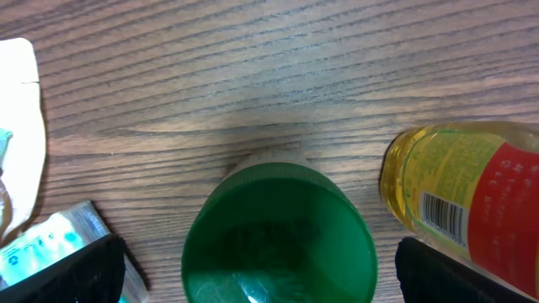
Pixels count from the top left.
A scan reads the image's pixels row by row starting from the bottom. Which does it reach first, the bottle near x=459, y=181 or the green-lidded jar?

The green-lidded jar

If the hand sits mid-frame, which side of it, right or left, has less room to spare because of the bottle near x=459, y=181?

Right

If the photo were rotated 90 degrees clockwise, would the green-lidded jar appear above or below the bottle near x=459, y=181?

Above

